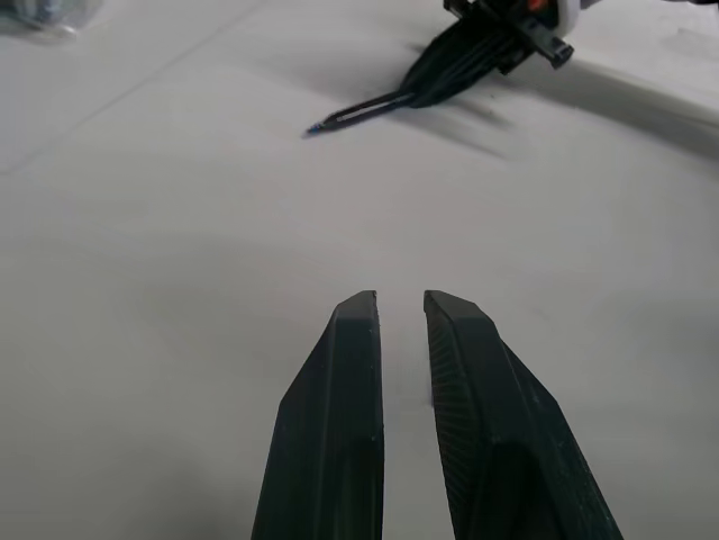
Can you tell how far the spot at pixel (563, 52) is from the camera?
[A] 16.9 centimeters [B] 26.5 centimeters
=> [B]
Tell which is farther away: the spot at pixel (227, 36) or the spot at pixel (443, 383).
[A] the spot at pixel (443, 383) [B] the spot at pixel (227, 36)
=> [B]
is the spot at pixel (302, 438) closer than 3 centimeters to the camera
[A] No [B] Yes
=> [A]
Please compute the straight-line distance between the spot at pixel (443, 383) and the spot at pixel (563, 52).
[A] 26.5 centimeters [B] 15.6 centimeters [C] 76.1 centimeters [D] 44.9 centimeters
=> [A]
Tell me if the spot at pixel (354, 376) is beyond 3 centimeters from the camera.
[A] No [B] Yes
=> [B]
